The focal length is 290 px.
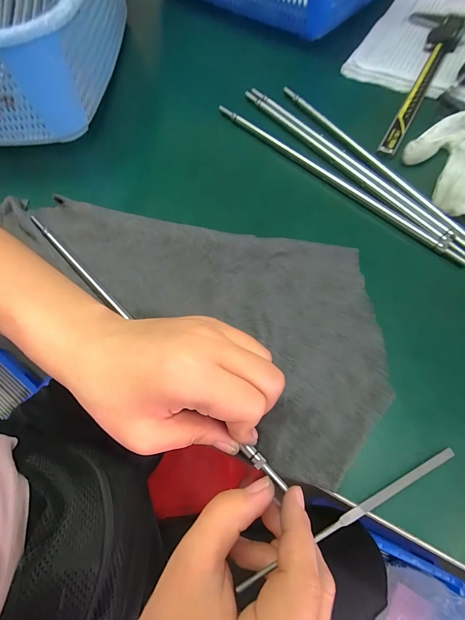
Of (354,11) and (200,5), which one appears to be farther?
(200,5)

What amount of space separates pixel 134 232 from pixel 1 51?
0.484 feet

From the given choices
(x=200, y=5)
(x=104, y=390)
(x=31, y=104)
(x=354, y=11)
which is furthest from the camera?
(x=200, y=5)

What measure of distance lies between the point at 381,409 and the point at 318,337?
60 millimetres

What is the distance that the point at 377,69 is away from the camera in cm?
34.8

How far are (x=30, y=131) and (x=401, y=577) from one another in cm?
89.2

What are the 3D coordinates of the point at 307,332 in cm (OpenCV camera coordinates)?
(5.4, 1.7, 20.1)

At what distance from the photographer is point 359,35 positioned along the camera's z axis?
0.390 metres

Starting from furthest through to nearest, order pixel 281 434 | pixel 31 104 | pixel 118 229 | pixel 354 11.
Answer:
1. pixel 354 11
2. pixel 31 104
3. pixel 118 229
4. pixel 281 434

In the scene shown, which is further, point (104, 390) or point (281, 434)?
point (281, 434)

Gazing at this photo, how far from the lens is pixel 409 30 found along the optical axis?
0.388m

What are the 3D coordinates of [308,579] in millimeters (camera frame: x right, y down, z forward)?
(32, 115, 111)

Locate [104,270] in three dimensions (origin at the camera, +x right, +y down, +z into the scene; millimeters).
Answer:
(-98, -28, 237)

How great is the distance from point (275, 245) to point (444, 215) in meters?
0.141

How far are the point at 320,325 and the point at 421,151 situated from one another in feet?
0.680

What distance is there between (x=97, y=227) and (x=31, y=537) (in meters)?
0.259

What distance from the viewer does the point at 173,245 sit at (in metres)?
0.235

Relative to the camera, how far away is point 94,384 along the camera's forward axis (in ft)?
0.471

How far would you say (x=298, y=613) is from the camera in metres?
0.103

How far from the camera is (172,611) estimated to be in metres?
0.119

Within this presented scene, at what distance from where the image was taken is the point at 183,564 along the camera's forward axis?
12.8cm

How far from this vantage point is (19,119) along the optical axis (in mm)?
289

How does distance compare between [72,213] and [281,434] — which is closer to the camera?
[281,434]
